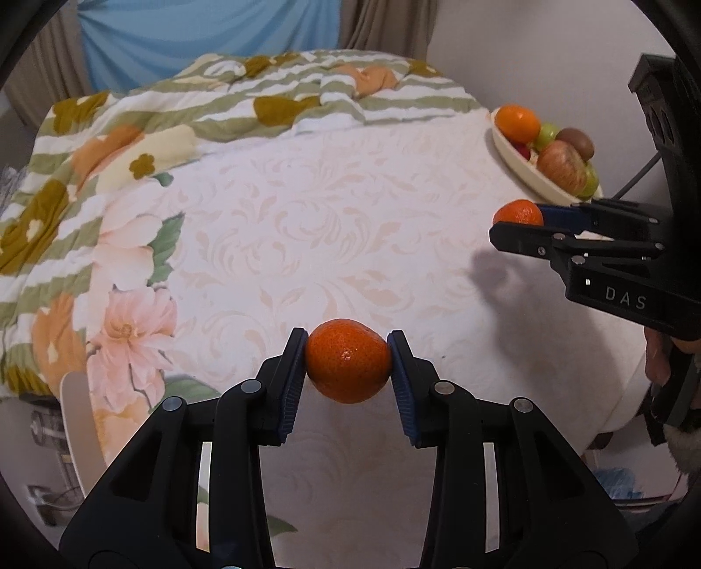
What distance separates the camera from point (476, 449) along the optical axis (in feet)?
0.16

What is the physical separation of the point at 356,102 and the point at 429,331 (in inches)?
27.13

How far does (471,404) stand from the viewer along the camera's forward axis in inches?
2.51

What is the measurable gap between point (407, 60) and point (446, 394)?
4.198 feet

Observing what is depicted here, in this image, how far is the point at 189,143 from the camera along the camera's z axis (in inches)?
19.52

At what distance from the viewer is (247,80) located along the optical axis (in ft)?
2.44

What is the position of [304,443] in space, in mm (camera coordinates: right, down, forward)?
(-26, 101, 130)

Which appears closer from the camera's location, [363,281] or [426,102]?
[363,281]

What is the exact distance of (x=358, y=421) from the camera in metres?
0.14

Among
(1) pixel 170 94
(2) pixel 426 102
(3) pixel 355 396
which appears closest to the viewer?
(3) pixel 355 396

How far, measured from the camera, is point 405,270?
192mm

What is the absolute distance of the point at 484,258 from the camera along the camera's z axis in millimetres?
205

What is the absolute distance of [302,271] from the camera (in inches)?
7.29

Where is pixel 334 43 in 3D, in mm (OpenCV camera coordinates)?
(-77, -1203, 1072)

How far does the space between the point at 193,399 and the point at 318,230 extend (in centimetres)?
15.0

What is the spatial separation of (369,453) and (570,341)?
0.633ft

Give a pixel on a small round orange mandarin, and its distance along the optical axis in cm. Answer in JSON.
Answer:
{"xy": [347, 367], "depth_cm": 9.3}

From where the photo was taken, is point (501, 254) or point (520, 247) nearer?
point (520, 247)
